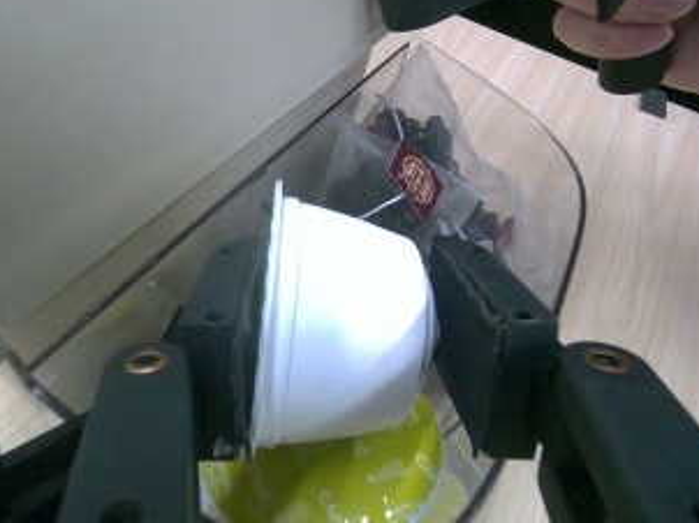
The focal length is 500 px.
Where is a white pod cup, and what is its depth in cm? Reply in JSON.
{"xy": [348, 308], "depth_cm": 8.0}
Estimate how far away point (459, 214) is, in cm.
16.2
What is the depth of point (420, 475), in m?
0.106
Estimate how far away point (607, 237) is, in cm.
30.4
